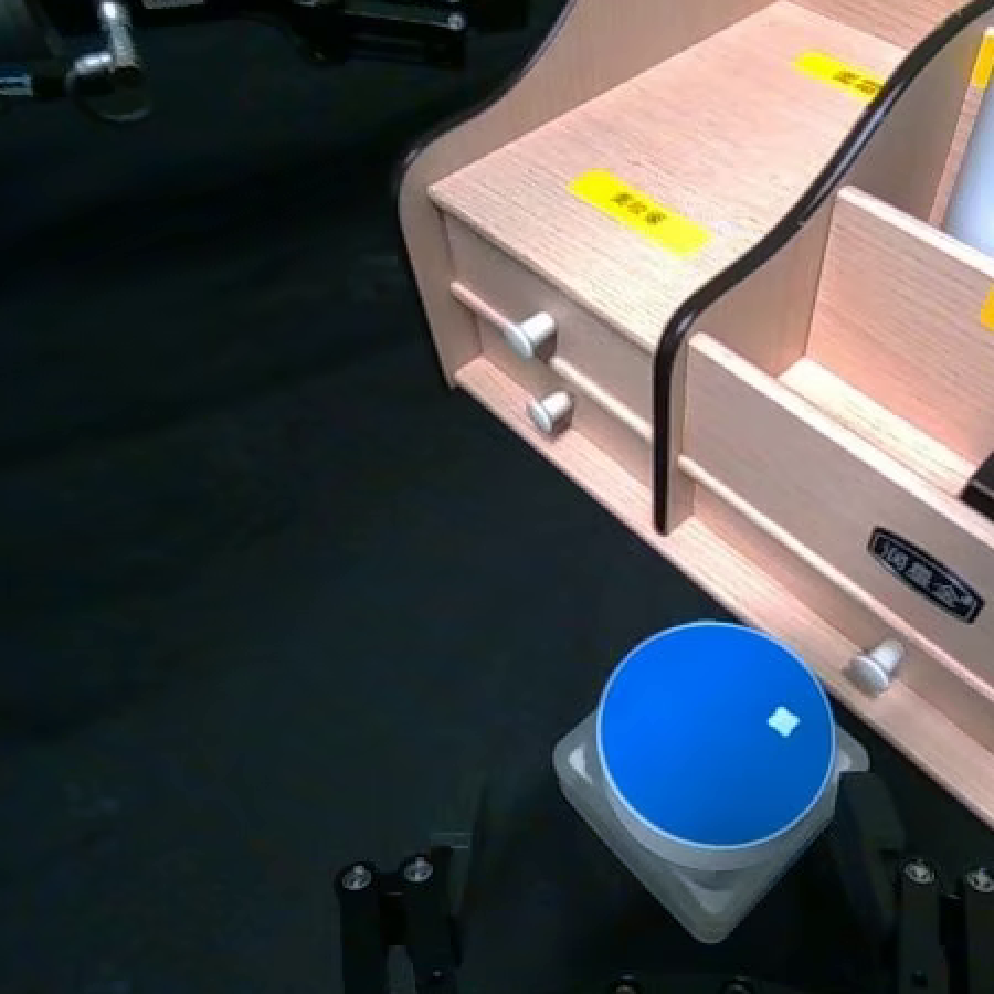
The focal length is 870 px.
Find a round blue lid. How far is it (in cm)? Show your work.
Position in the image: (712, 718)
Opposite edges: (599, 735), (833, 735)
Span in the image = 833 - 599 = 234 px
Actual span ~ 5.2 cm
Depth = focal length * actual span / span in the image = 870 * 5.2 / 234 = 19.3 cm
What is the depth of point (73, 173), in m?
0.43
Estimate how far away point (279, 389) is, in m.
0.34
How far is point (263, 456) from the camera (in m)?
0.32
